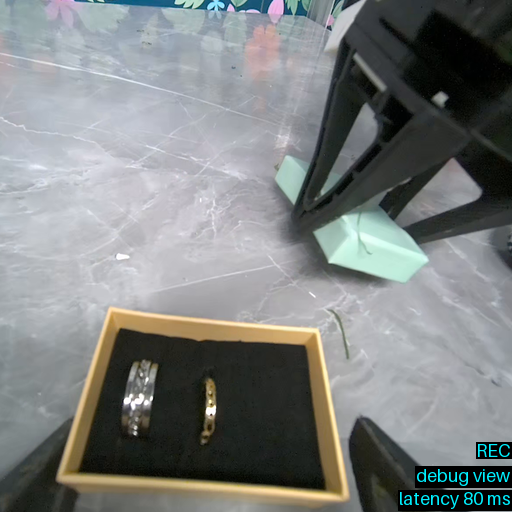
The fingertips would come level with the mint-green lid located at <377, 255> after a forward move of 6.6 cm.
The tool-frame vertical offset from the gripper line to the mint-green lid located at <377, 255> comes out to 2.8 cm up.
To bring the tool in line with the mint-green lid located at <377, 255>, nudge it right.
